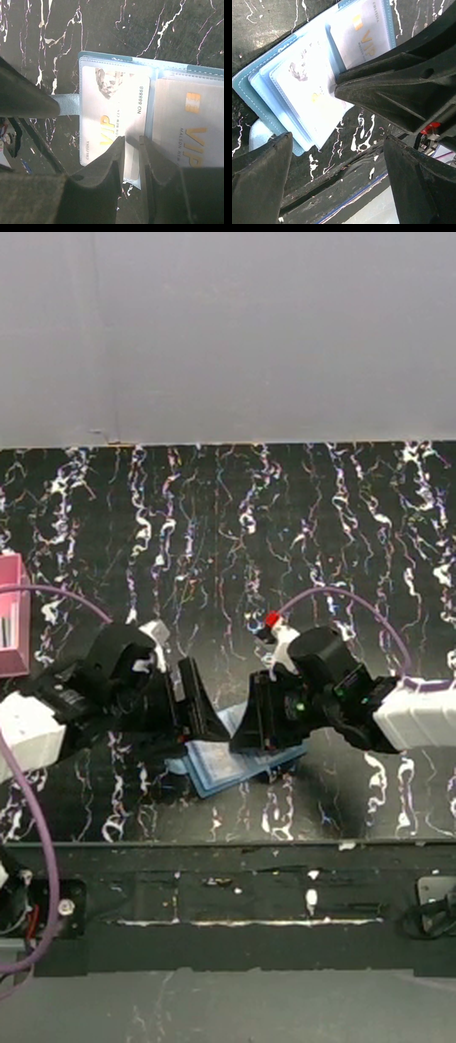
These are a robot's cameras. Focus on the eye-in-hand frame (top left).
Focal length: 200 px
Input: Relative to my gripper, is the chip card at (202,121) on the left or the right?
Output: right
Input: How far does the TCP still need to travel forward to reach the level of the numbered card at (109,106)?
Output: 21 mm
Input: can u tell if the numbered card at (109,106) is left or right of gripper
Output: left
